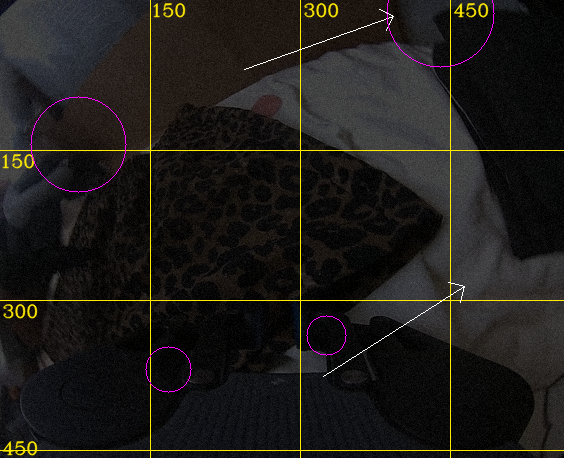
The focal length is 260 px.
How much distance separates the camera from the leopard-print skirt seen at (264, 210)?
I'd estimate 21.0 centimeters.
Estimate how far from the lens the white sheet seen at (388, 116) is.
About 18.6 centimeters.
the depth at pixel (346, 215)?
Its depth is about 17.0 centimeters.
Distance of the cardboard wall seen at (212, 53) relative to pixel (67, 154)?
64.2 centimeters or so.
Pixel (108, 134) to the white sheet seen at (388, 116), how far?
Straight line: 67.4 centimeters.
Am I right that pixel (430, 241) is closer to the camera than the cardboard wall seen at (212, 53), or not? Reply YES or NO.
YES
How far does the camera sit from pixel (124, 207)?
Depth: 31.8 centimeters.
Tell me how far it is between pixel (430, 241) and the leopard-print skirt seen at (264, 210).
It's about 12.8 centimeters.
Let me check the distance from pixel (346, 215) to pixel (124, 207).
Approximately 30.4 centimeters.
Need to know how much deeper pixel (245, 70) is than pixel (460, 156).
Something like 18.6 centimeters.
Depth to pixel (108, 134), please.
I'd say 53.9 centimeters.
